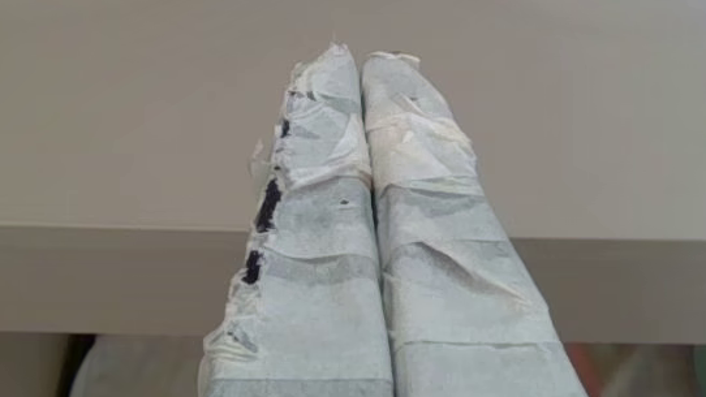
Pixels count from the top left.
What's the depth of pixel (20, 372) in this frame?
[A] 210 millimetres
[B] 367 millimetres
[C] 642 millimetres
C
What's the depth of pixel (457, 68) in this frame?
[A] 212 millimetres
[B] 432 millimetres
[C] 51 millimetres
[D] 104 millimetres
B
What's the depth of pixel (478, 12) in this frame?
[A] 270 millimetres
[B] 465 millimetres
B
